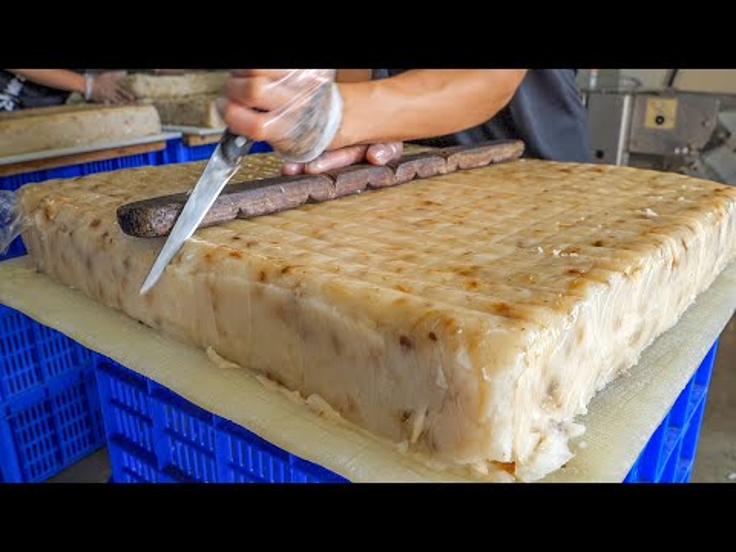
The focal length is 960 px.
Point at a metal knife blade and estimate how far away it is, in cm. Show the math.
Position in the image: (201, 200)
Endpoints: (141, 293), (239, 137)
Size in the image = sqrt((239 - 141)^2 + (293 - 137)^2) = 184 px
True size: about 17.9 cm
Distance from the camera = focal length * true size / size in the image = 960 * 17.9 / 184 = 93.4 cm
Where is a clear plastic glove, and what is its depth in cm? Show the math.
Position in the image: (284, 109)
Endpoints: (226, 95), (341, 120)
Size in the image = sqrt((341 - 226)^2 + (120 - 95)^2) = 118 px
True size: about 12.0 cm
Distance from the camera = focal length * true size / size in the image = 960 * 12.0 / 118 = 97.6 cm
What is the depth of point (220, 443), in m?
0.922
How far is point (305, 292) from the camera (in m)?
0.829
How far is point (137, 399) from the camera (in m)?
1.003
